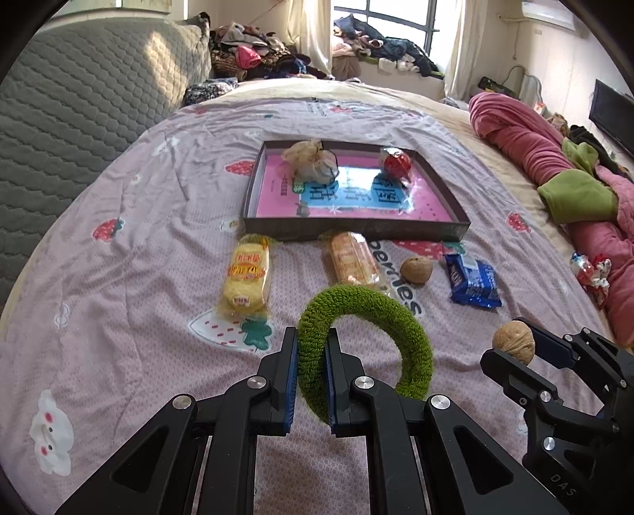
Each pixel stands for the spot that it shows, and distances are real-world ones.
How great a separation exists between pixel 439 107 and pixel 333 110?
91.3 centimetres

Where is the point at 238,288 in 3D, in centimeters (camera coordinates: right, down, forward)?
(-6.5, 1.5, 20.6)

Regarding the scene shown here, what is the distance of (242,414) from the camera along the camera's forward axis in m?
0.064

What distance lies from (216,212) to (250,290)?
166mm

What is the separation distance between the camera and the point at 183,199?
327 mm

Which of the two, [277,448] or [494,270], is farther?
[494,270]

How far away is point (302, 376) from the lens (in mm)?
106

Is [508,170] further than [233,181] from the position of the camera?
Yes

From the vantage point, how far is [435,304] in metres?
0.229

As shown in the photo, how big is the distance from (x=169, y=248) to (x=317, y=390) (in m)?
0.249

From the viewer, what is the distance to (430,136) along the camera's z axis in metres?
0.562

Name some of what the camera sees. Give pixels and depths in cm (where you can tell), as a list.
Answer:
- orange snack pack (352, 260): 24.0 cm
- red wrapped ball (396, 163): 34.8 cm
- green knitted ring (380, 313)
- beige pouch (305, 159): 34.8 cm
- yellow snack pack (248, 277): 21.5 cm
- blue wrapper (473, 281): 22.2 cm

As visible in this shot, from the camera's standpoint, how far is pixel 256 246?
24.5 centimetres

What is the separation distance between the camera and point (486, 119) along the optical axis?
2.042ft

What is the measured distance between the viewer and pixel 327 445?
14.3 centimetres

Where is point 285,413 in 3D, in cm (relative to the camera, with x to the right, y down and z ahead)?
(-0.9, 4.7, 7.1)

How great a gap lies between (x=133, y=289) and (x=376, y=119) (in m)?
0.705

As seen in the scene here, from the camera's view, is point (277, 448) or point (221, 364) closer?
point (277, 448)
